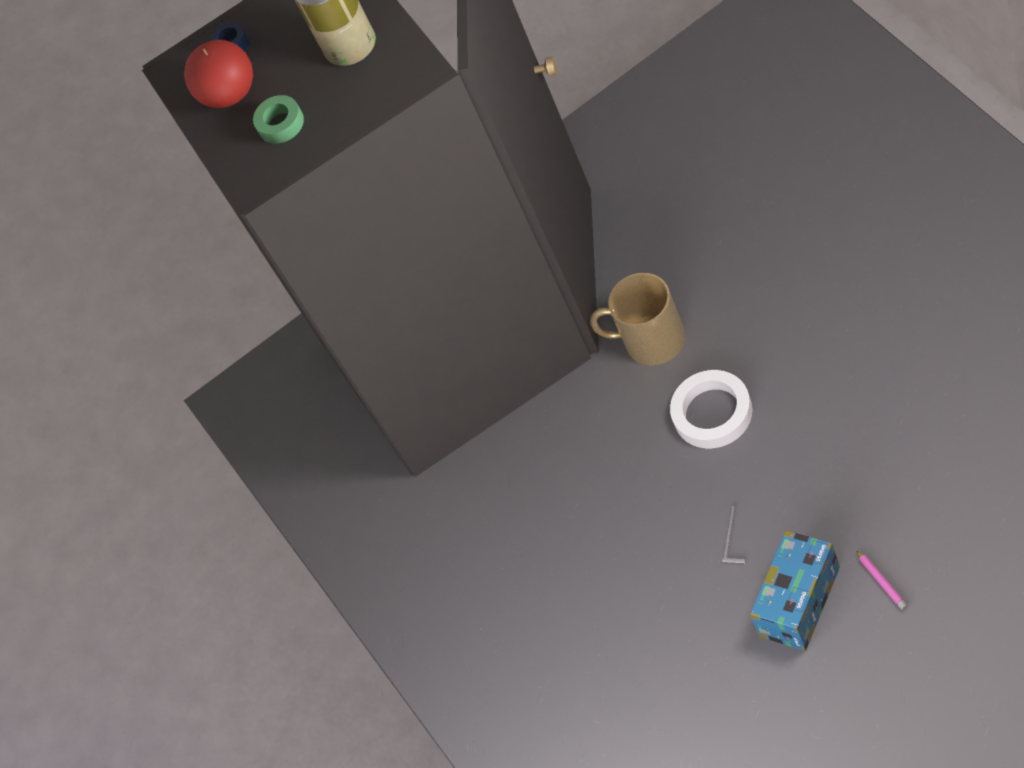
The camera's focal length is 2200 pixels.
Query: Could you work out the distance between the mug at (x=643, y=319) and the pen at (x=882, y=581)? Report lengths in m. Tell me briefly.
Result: From the mug at (x=643, y=319) to the pen at (x=882, y=581) it is 0.5 m.
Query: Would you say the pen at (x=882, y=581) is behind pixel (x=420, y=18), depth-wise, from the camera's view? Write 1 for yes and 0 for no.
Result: 0
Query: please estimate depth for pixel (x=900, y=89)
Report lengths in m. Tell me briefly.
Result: The camera sees pixel (x=900, y=89) at a depth of 3.2 m.
